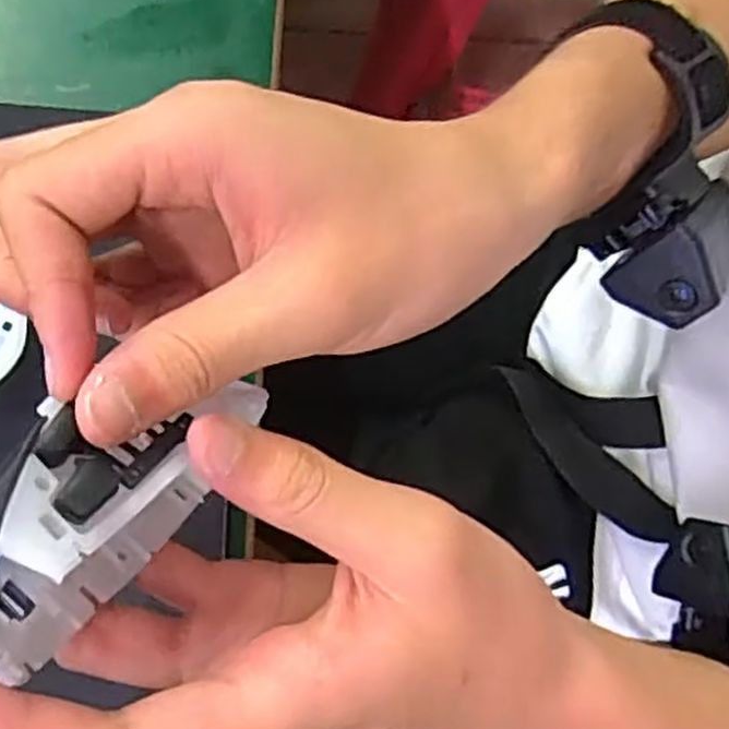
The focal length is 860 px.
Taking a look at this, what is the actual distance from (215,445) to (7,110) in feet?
0.74

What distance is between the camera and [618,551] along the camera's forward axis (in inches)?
17.94

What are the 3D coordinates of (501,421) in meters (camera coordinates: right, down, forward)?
(0.062, 0.028, 0.440)

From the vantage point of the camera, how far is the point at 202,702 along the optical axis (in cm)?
17.9

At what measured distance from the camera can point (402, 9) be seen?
3.357 feet

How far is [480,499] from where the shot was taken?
0.45 meters

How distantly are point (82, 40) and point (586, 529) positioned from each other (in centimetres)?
32.3

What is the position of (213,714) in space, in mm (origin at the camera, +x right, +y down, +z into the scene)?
(-33, 73, 178)

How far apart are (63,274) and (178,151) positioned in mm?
37

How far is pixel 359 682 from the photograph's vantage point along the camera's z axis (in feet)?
0.64

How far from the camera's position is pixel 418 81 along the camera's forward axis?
3.469 ft

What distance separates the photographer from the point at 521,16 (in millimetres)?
1276

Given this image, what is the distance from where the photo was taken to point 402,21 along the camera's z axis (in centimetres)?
102.9

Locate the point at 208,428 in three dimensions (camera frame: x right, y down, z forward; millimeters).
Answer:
(-37, 14, 193)

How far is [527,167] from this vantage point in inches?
9.12
